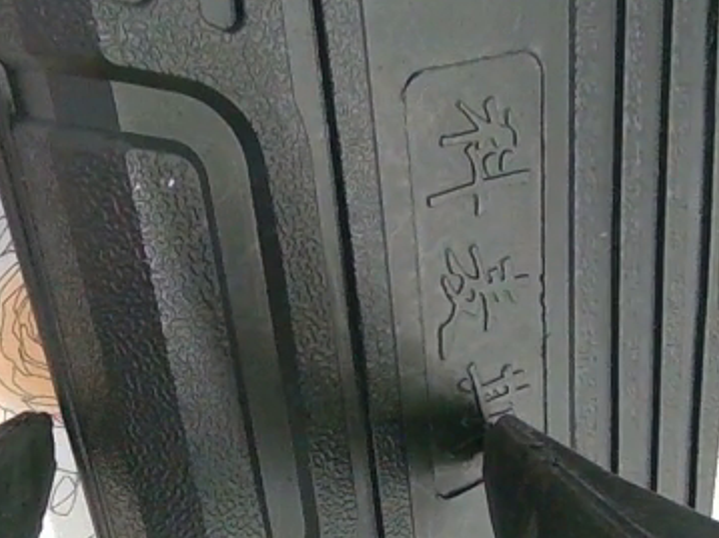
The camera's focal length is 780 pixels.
On which side, left or right, of the fingers is the black tool case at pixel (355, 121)?
The answer is right.
How much more must the gripper move forward for its fingers to be level with the black tool case, in cm?
The black tool case: 1.8 cm.
